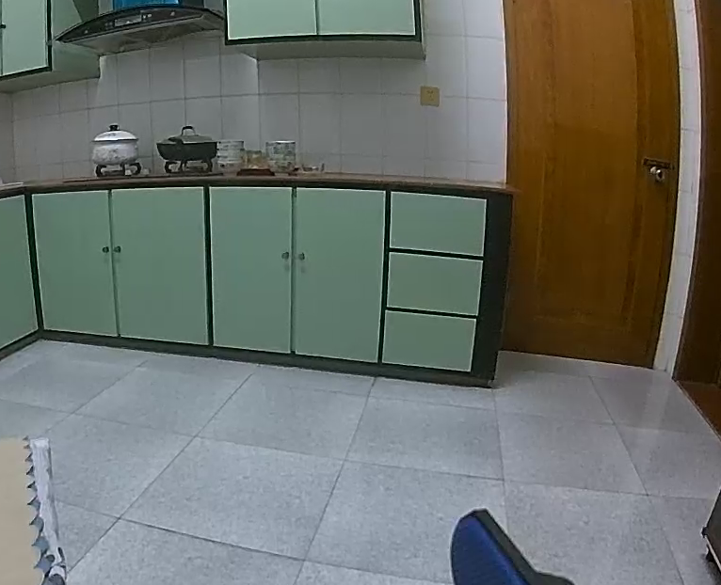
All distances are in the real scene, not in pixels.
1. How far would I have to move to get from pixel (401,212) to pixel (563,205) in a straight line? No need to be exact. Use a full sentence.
Going straight from pixel (401,212) to pixel (563,205) covers 0.9 meters.
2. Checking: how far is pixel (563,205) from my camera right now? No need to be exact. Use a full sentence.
Pixel (563,205) is at a depth of 2.6 meters.
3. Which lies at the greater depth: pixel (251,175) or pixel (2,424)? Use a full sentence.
Of pixel (251,175) and pixel (2,424), the more distant from the viewpoint is pixel (251,175).
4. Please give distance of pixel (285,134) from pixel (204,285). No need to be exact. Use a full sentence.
Between pixel (285,134) and pixel (204,285), the distance is 0.8 meters.
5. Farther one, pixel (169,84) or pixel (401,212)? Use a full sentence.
Out of pixel (169,84) and pixel (401,212), the one further from the camera is pixel (169,84).
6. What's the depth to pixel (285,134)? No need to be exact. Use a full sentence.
From the lens, pixel (285,134) is about 2.7 meters away.
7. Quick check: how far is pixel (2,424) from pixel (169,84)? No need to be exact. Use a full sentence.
Pixel (169,84) lies at a distance from pixel (2,424) of about 1.8 meters.
